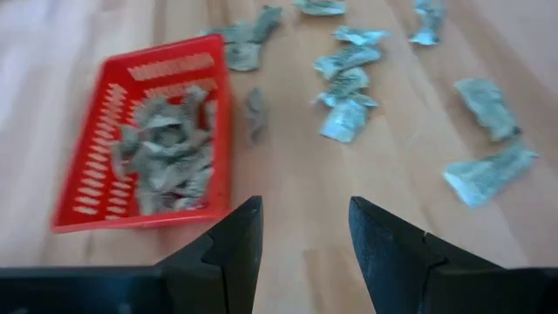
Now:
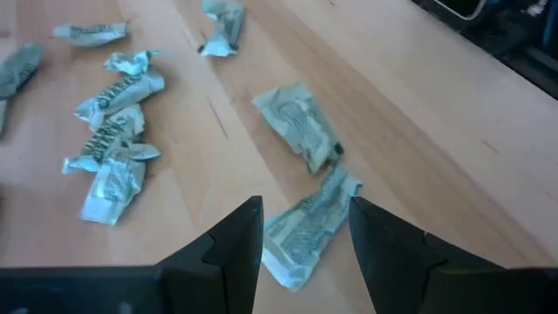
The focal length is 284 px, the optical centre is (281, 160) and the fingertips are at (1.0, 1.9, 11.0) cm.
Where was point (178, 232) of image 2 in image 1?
[390, 157]
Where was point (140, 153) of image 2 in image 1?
[367, 101]
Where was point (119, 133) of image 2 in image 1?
[350, 85]
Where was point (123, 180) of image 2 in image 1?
[356, 116]
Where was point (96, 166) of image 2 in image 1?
[334, 103]
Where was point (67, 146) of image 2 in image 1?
[304, 85]
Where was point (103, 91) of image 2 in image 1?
[336, 52]
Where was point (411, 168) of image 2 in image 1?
out of view
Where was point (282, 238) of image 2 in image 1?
[471, 174]
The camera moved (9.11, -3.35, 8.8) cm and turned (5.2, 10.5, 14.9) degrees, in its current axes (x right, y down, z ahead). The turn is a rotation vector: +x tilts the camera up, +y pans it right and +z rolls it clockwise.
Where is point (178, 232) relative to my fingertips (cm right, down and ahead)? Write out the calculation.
In image 1: (390, 157)
Lens distortion: small
With the camera's turn undone = (390, 157) rotated by (-5.2, -10.5, -14.9) degrees = (333, 162)
Shift in x = 333 − 178 = 155 px
Pixels from centre = 333 − 281 = 52 px
Depth = (focal length × move right − pixels from centre × move ahead) ÷ shift = (284 × 9.11 − 52 × 8.8) ÷ 155 = (2587.24 − 457.6) ÷ 155 = 2129.64 ÷ 155 = 13.7 cm
Right of the camera = (x − centre x) × depth ÷ focal length = (178 − 281) × 13.7 ÷ 284 = -5.0 cm
Down from the camera = (y − centre y) × depth ÷ focal length = (232 − 160) × 13.7 ÷ 284 = 3.5 cm
Offset = (right, down, depth) − fingertips = (-5.0, 3.5, 13.7) − (1.0, 1.9, 11.0) = (-6.0, 1.6, 2.7) cm
Between the fingers? no
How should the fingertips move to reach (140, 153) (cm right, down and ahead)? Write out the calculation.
In image 1: (367, 101)
Lens distortion: small
With the camera's turn undone = (367, 101) rotated by (-5.2, -10.5, -14.9) degrees = (298, 116)
Shift in x = 298 − 140 = 158 px
Pixels from centre = 298 − 281 = 17 px
Depth = (focal length × move right − pixels from centre × move ahead) ÷ shift = (284 × 9.11 − 17 × 8.8) ÷ 158 = (2587.24 − 149.6) ÷ 158 = 2437.64 ÷ 158 = 15.4 cm
Right of the camera = (x − centre x) × depth ÷ focal length = (140 − 281) × 15.4 ÷ 284 = -7.6 cm
Down from the camera = (y − centre y) × depth ÷ focal length = (153 − 160) × 15.4 ÷ 284 = -0.4 cm
Offset = (right, down, depth) − fingertips = (-7.6, -0.4, 15.4) − (1.0, 1.9, 11.0) = (-8.6, -2.3, 4.4) cm
Between the fingers? no
